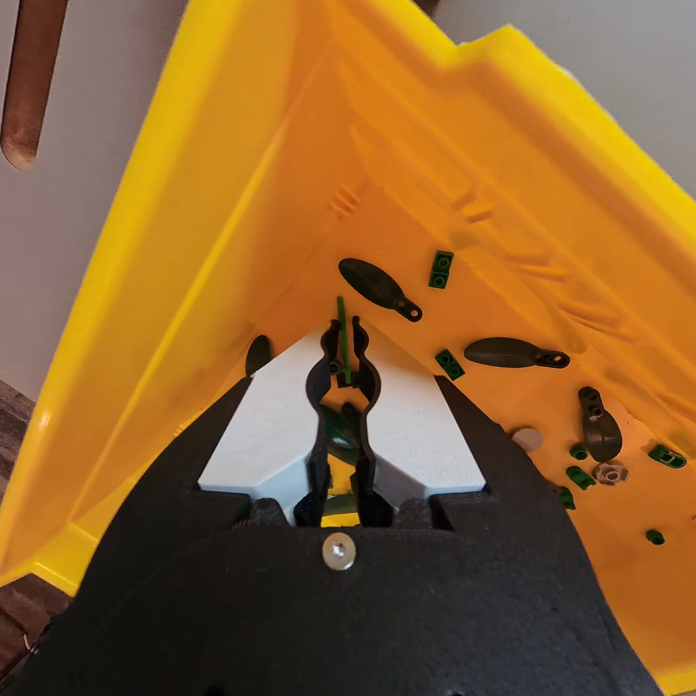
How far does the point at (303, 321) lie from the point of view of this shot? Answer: Approximately 15.9 centimetres.
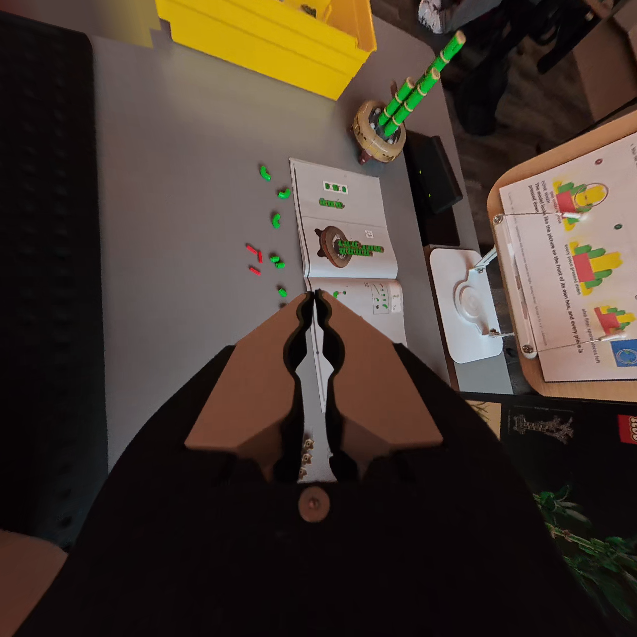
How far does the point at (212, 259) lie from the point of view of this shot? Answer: Approximately 34.3 centimetres.
